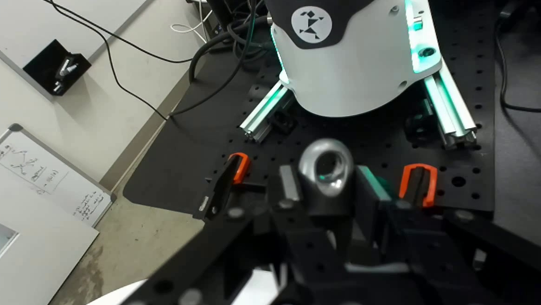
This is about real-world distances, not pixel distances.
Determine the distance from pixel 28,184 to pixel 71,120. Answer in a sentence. A string stretched from pixel 28,184 to pixel 71,120 would measure 31.4 centimeters.
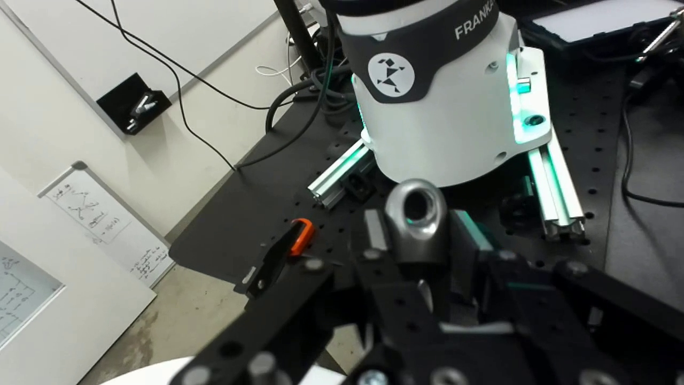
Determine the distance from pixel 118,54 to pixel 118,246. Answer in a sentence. A string stretched from pixel 118,54 to pixel 118,246 would measure 71.4 centimeters.
